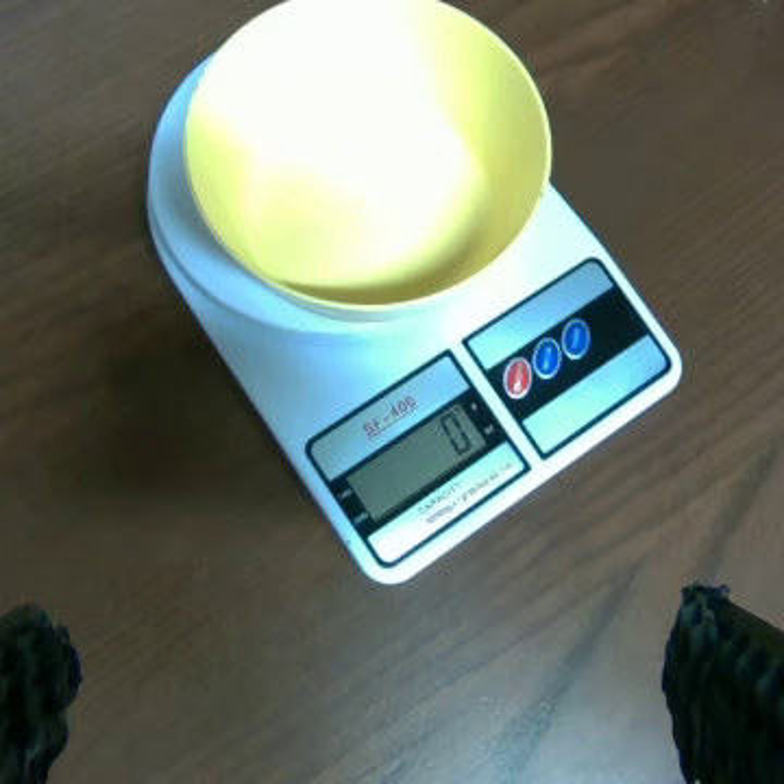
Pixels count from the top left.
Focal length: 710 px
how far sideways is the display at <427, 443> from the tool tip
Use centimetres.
Just about 2.2 centimetres to the right.
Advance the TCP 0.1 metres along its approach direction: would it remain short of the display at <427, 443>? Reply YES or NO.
YES.
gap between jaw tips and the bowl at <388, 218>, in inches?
The fingertips are 7.9 inches from the bowl at <388, 218>.
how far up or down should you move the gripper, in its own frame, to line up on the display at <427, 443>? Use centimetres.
The up/down offset of the display at <427, 443> from the tool axis, in the gripper's own frame, is 6.2 centimetres down.
